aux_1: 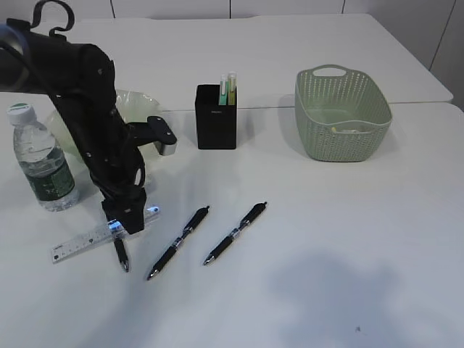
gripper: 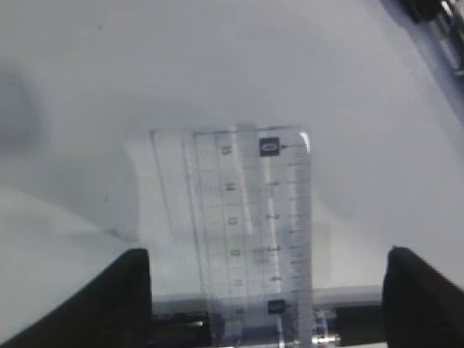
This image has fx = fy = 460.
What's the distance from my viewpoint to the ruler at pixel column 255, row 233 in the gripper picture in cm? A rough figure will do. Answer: around 14 cm
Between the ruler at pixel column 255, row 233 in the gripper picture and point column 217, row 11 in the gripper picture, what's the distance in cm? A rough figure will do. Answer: around 7 cm
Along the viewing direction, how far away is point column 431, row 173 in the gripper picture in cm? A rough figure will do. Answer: around 14 cm
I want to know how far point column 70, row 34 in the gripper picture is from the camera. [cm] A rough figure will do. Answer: around 12 cm
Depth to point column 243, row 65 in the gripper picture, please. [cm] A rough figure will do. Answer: around 13 cm
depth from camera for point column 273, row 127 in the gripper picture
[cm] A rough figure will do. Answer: around 13 cm
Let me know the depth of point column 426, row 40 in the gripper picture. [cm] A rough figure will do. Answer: around 13 cm
